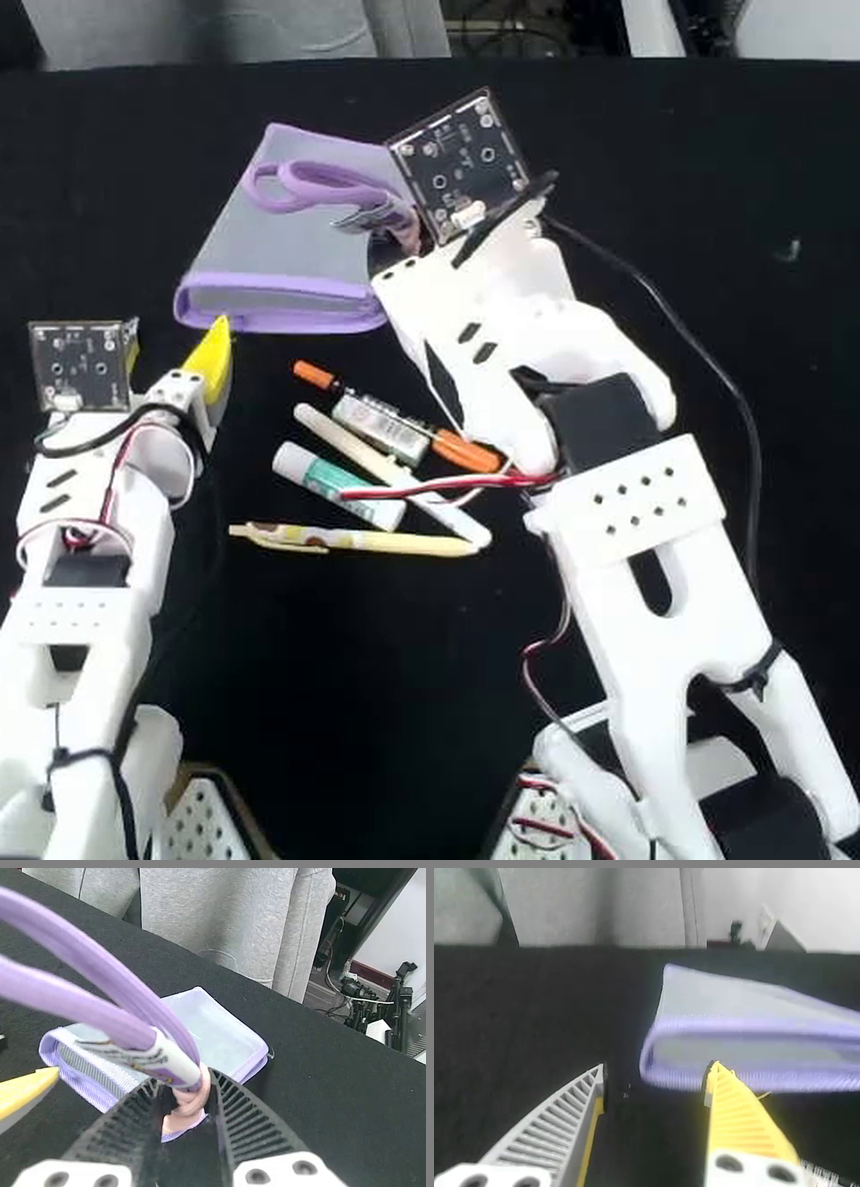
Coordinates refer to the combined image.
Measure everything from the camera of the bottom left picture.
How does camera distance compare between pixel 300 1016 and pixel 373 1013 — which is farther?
pixel 373 1013

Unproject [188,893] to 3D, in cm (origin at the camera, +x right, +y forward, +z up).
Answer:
(-3.8, 55.7, 24.2)

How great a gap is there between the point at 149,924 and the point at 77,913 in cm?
20.7

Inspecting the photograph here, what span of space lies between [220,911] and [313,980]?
3.546 ft

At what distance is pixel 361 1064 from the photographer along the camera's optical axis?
362mm

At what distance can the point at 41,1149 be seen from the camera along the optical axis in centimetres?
26.3

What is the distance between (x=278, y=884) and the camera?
0.499 m

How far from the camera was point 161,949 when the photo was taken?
40.6 cm

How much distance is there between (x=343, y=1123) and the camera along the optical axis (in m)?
0.316

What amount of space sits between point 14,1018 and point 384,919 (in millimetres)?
1654

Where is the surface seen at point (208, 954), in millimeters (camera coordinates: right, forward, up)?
(-3, 658, 152)

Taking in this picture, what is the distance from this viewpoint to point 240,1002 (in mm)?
385

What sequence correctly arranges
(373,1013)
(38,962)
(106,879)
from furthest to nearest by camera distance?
(373,1013) > (106,879) > (38,962)

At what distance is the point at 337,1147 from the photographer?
0.300 metres

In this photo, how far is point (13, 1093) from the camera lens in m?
0.170

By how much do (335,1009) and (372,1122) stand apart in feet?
3.895

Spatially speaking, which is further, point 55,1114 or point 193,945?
point 193,945
